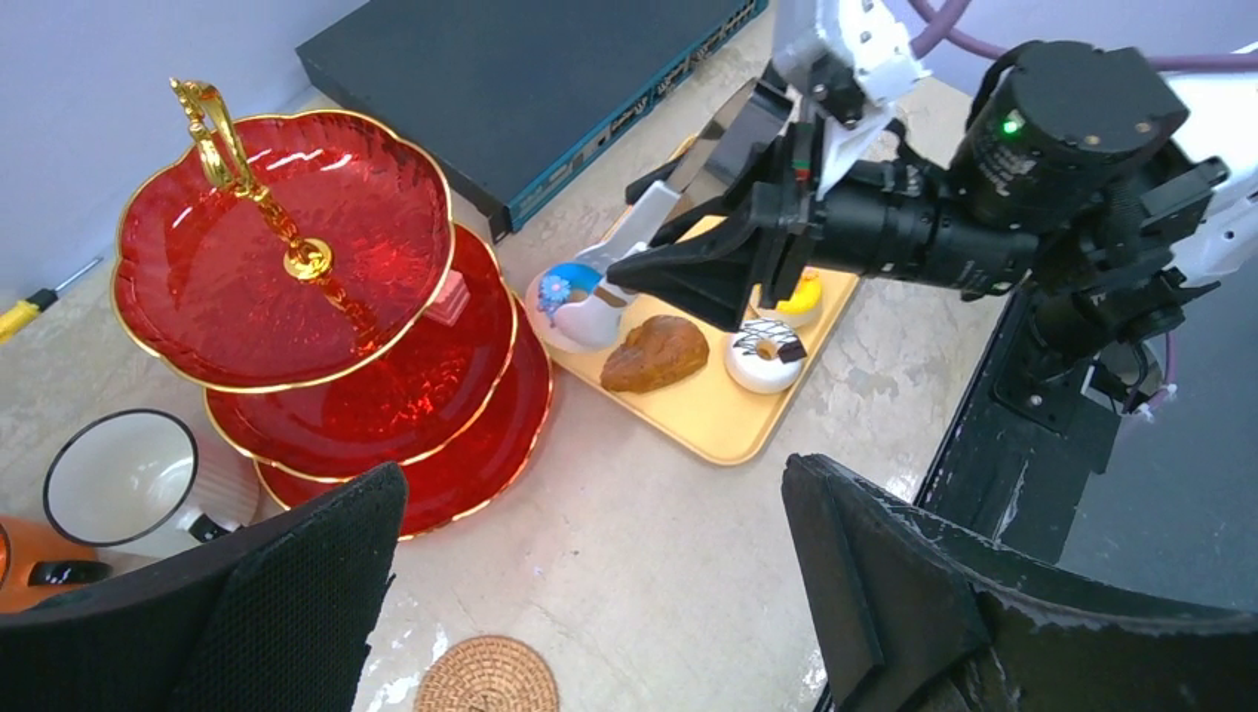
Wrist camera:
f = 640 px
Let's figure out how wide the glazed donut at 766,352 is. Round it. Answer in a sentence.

From the image, the width of the glazed donut at 766,352 is estimated at 6 cm.

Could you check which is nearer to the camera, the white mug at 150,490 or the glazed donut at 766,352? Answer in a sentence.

Measured from the camera, the closer of the white mug at 150,490 and the glazed donut at 766,352 is the white mug.

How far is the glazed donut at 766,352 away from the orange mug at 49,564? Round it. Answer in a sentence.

The glazed donut at 766,352 and the orange mug at 49,564 are 52 cm apart.

